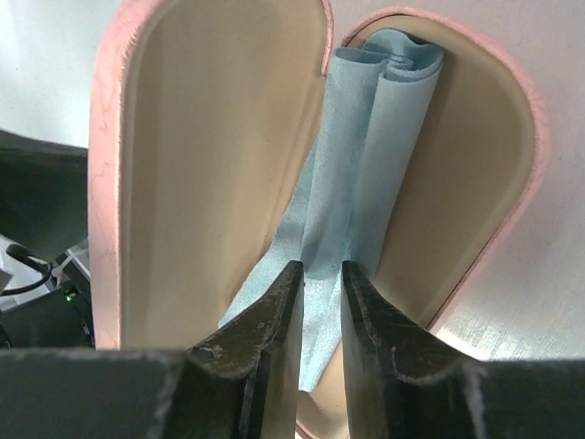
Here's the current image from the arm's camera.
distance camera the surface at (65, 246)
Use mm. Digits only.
178
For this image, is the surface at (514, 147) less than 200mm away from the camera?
yes
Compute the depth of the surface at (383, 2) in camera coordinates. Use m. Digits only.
0.113
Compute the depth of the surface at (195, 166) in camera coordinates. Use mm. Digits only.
117
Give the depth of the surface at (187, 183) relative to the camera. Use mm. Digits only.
119
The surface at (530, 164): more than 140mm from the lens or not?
no
